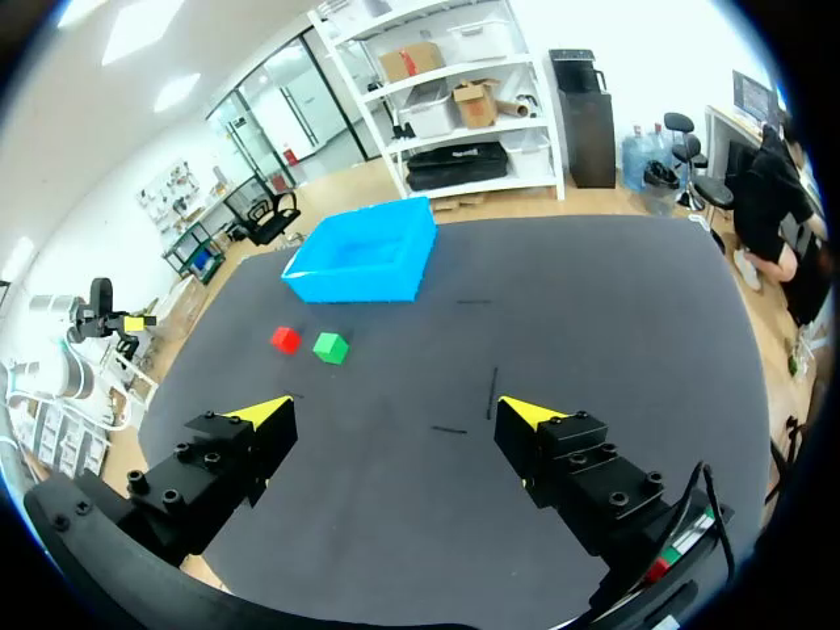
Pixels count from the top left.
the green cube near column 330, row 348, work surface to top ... 2.8cm
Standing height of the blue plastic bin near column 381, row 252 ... 7.3cm
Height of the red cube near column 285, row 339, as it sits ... 2.7cm
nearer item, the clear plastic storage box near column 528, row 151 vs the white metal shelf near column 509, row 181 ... the clear plastic storage box
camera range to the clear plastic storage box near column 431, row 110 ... 129.3cm
